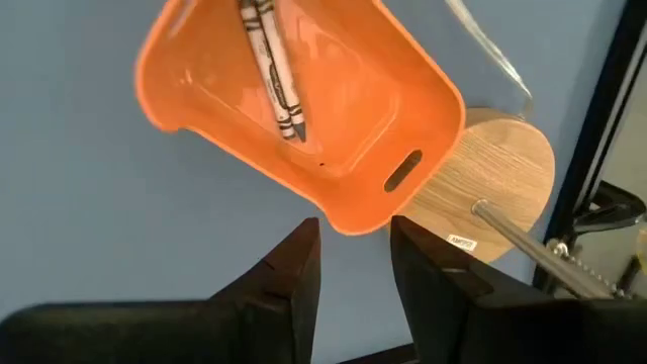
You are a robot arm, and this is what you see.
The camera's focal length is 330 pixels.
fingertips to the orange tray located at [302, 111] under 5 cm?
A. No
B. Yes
A.
